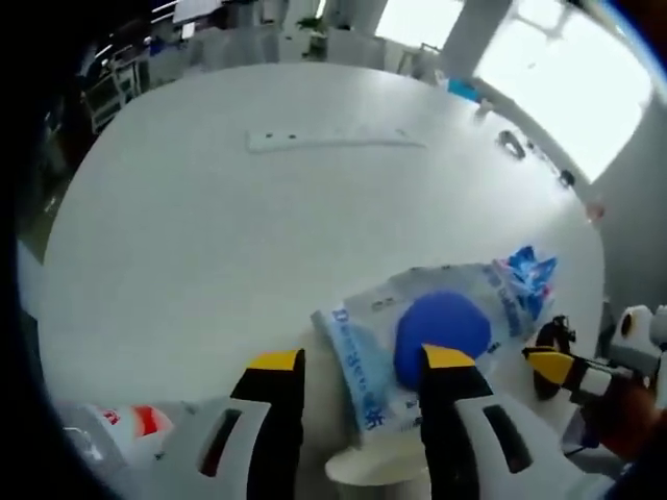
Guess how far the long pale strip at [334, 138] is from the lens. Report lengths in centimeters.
29.1 centimeters
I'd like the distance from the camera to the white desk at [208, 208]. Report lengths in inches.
7.3 inches
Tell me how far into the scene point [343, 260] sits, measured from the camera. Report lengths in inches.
7.7 inches
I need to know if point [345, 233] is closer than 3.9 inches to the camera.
no
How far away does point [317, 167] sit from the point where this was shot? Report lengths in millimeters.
249 millimeters
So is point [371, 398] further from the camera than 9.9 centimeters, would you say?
yes
